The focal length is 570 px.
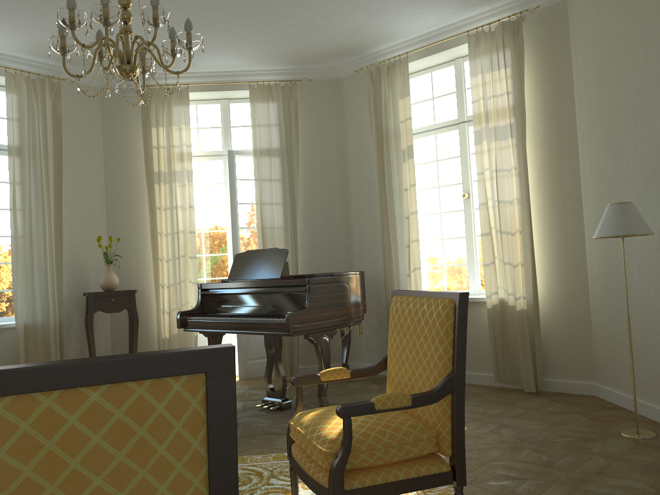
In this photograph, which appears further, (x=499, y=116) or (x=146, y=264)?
(x=146, y=264)

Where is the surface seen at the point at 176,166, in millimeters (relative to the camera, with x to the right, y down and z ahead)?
(-1755, -923, 6525)

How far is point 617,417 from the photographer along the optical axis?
424 cm

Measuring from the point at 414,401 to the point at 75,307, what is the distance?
514 centimetres

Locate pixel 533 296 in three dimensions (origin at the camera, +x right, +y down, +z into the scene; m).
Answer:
(1.81, 0.43, 5.10)

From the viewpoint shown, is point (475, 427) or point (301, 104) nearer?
point (475, 427)

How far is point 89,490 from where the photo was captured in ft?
3.06

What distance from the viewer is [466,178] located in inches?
238

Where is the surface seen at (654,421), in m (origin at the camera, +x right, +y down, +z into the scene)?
(2.32, 1.24, 4.09)

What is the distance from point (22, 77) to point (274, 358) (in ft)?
12.8

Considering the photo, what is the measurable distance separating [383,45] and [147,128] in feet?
9.24

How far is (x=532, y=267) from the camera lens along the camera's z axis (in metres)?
5.12

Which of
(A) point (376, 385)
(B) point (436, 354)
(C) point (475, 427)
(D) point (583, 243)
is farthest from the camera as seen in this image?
(A) point (376, 385)

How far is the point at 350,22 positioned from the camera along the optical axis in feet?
18.2

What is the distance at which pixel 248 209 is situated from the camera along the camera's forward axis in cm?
683

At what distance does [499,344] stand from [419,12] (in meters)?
3.23

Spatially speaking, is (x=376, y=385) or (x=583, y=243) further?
(x=376, y=385)

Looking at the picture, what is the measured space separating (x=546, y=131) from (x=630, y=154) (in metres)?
1.06

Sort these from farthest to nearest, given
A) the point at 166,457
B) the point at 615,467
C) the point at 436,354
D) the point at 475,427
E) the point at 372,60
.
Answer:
the point at 372,60, the point at 475,427, the point at 615,467, the point at 436,354, the point at 166,457

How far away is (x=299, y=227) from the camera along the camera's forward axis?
22.2 ft

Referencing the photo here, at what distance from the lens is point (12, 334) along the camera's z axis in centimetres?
580

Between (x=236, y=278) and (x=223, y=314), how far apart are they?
1.14 feet

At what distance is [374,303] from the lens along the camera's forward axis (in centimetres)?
652
